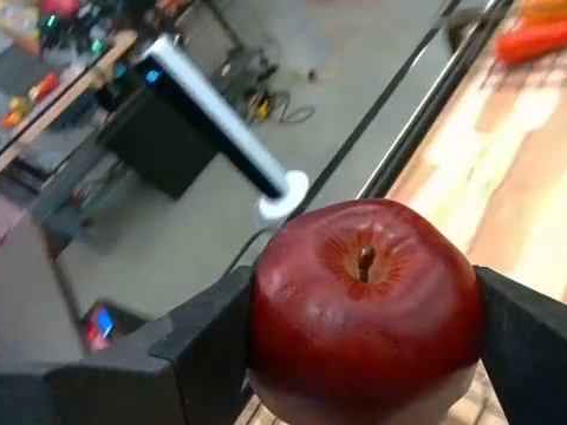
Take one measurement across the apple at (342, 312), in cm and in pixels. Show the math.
Physical size ≈ 5.5 cm
Opposite edges: (252, 312), (481, 312)
Apparent size = 481 - 252 = 229 px
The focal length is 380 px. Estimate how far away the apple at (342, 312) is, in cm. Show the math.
Distance = focal length · physical size / apparent size = 380 · 5.5 / 229 = 9.1 cm
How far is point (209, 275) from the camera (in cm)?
194.9
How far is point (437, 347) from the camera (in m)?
0.083
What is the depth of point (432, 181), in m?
0.472
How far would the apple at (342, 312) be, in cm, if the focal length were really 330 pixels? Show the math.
Distance = focal length · physical size / apparent size = 330 · 5.5 / 229 = 7.9 cm
